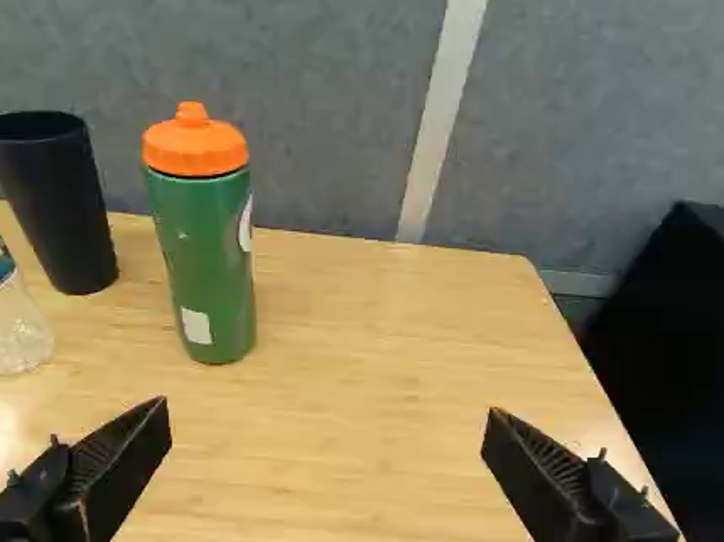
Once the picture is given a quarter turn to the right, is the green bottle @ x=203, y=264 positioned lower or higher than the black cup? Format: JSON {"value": "lower"}
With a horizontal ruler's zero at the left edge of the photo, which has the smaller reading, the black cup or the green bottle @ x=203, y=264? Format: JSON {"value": "the black cup"}
